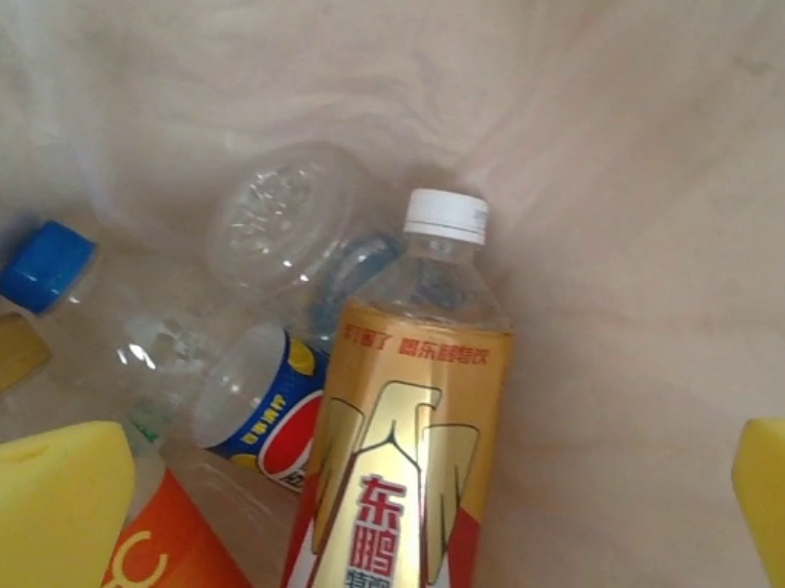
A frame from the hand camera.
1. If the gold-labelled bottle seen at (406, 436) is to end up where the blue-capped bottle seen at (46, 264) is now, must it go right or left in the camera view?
left
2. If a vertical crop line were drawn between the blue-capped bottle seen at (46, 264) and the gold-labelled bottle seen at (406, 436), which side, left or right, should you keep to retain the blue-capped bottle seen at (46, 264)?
left
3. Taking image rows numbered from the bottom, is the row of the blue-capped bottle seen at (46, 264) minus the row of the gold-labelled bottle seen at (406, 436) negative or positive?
positive
